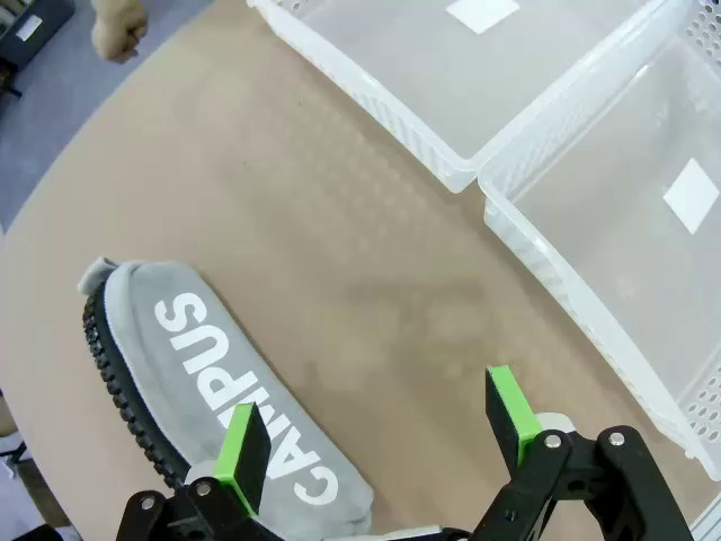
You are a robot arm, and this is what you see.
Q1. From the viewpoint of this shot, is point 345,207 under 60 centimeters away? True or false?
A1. true

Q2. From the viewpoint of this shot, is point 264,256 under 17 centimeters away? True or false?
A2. false

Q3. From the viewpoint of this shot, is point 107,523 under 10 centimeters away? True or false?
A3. false

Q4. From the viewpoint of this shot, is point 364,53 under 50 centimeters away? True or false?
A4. true

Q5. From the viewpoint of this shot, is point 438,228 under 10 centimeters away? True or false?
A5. false

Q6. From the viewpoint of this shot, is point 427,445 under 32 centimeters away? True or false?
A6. true

